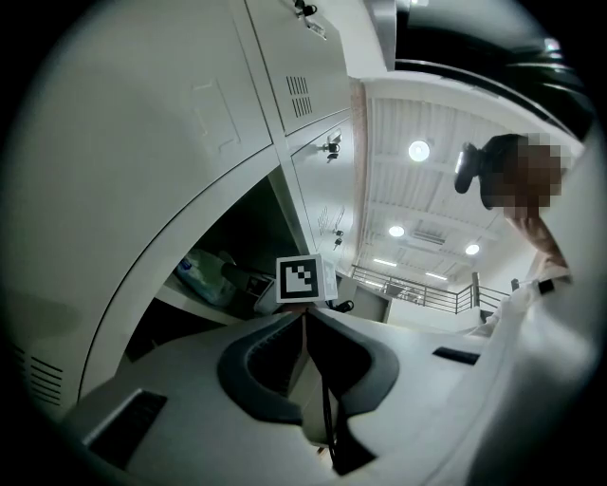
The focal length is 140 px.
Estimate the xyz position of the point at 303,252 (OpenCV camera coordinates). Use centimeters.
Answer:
(-0.3, 2.8, 36.0)

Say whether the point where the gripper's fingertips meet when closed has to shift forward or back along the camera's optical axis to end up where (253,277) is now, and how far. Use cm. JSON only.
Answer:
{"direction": "forward", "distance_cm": 12.0}

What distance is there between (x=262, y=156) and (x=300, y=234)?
18.3 centimetres

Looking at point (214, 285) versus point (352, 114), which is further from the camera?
point (352, 114)

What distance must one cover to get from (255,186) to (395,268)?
252.30 inches

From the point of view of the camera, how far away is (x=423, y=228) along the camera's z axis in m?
4.020

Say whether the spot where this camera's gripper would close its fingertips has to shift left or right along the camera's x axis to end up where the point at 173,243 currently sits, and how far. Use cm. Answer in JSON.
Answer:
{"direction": "left", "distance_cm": 11.9}

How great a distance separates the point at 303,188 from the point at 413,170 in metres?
4.447

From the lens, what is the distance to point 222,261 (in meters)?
0.272

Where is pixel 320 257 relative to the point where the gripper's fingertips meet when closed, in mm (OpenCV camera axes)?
(13, -30, 84)

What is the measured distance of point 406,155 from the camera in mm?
2908

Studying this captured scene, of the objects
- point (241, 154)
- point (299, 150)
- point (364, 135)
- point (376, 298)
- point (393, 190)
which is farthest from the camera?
point (393, 190)

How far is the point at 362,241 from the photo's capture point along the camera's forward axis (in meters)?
5.584

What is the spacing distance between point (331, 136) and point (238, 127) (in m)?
0.281

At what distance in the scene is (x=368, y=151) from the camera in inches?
128.91

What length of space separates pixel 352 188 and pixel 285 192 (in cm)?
50.8

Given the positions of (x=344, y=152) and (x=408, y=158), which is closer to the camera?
(x=344, y=152)

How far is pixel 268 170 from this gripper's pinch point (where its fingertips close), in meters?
0.169

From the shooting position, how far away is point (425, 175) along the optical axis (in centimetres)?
294.3

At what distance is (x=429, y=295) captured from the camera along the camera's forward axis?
3858 millimetres

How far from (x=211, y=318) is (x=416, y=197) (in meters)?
5.065

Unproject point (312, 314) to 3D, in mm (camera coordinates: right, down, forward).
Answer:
(5, 51, 92)

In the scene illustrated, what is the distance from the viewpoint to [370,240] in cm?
549.5

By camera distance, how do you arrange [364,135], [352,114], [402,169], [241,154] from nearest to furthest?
1. [241,154]
2. [352,114]
3. [364,135]
4. [402,169]

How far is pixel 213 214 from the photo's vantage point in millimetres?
125

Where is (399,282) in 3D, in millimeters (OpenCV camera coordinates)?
(3521, 1548, 4640)
